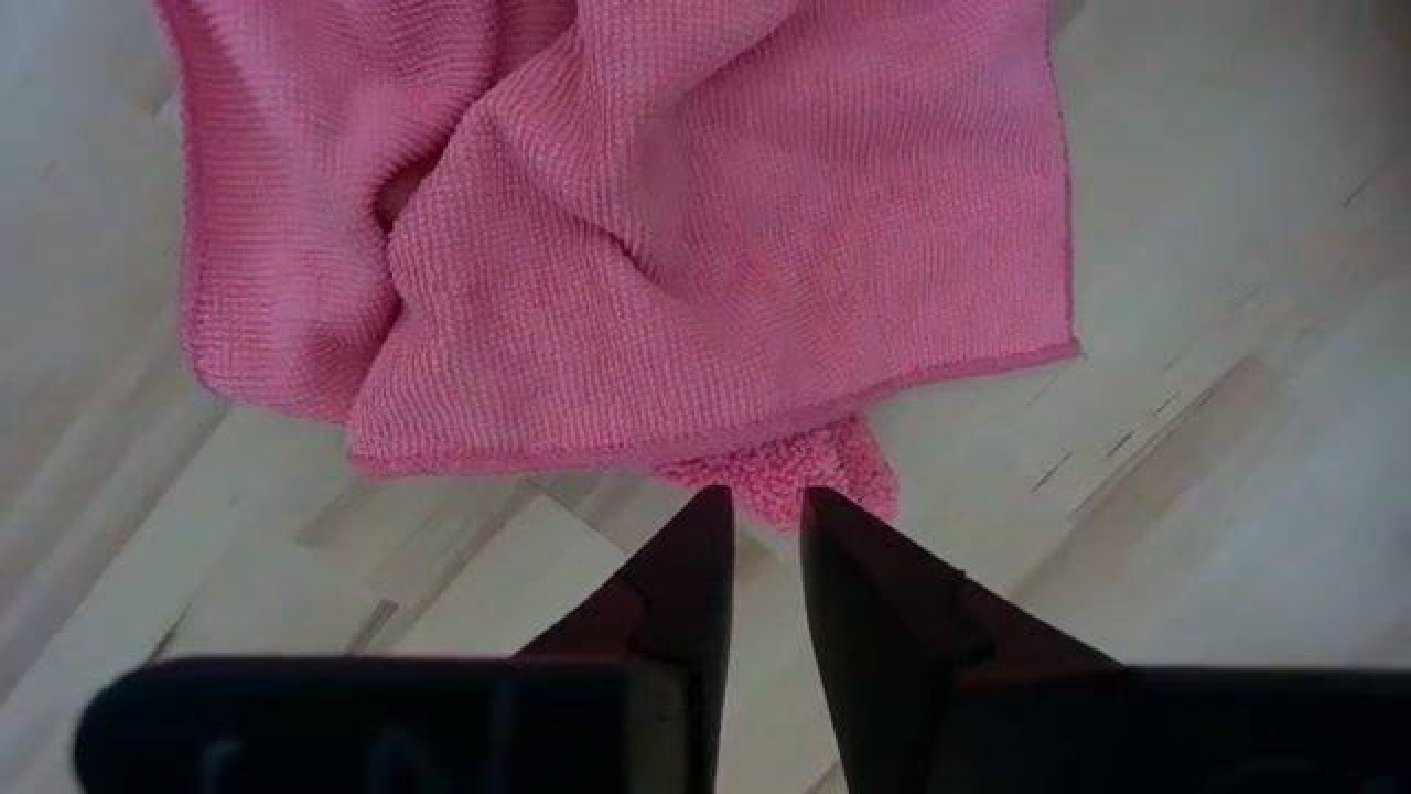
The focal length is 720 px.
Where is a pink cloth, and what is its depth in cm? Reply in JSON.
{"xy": [600, 232], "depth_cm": 15.1}
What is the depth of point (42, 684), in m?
0.189
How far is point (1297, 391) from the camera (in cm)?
21.4
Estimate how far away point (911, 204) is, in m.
0.179
